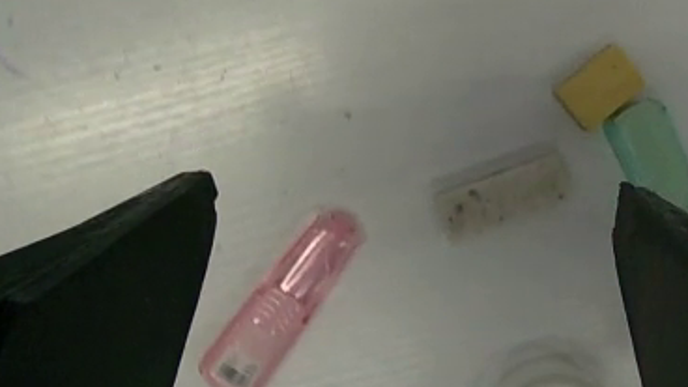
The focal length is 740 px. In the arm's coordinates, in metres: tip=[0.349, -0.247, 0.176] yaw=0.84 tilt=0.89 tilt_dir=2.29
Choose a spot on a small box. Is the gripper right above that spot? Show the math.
Small box: pixel (608, 83)
Going straight down, the gripper lands at: (369, 151)
Error right in the picture ≈ 0.097 m
Error up in the picture ≈ 0.029 m
Picture right, in the arm's axes = (cos(yaw), sin(yaw)) = (cos(0.84), sin(0.84)) = (0.667, 0.745)
Picture up, in the arm's axes = (-sin(yaw), cos(yaw)) = (-0.745, 0.667)
Move = error right · picture right + error up · picture up = 0.097 · (0.667, 0.745) + 0.029 · (-0.745, 0.667) = (0.043, 0.092) m
New position = tip + move = (0.349, -0.247) + (0.043, 0.092) = (0.392, -0.155) m
Length of the move = √(0.043² + 0.092²) = 0.102 m
Lined up (within 0.02 m)? 0.102 ≥ 0.02, so no
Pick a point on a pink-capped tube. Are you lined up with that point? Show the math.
Pink-capped tube: pixel (242, 359)
Going straight down, the gripper lands at: (369, 151)
Error right in the picture ≈ -0.051 m
Error up in the picture ≈ -0.083 m
Picture right, in the arm's axes = (cos(yaw), sin(yaw)) = (cos(0.84), sin(0.84)) = (0.667, 0.745)
Picture up, in the arm's axes = (-sin(yaw), cos(yaw)) = (-0.745, 0.667)
Move = error right · picture right + error up · picture up = -0.051 · (0.667, 0.745) + (-0.083) · (-0.745, 0.667) = (0.028, -0.093) m
New position = tip + move = (0.349, -0.247) + (0.028, -0.093) = (0.377, -0.340) m
Length of the move = √(0.028² + (-0.093)²) = 0.097 m
Lined up (within 0.02 m)? 0.097 ≥ 0.02, so no
